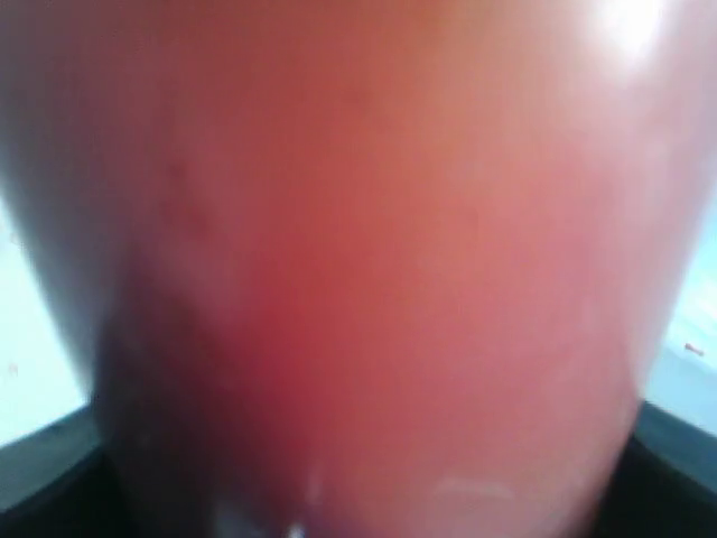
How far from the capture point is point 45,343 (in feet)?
0.864

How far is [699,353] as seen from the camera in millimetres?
363

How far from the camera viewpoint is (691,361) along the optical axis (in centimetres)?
36.9

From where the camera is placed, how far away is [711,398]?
38.2 centimetres

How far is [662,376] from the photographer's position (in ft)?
1.288

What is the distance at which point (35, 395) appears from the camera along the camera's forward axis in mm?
247
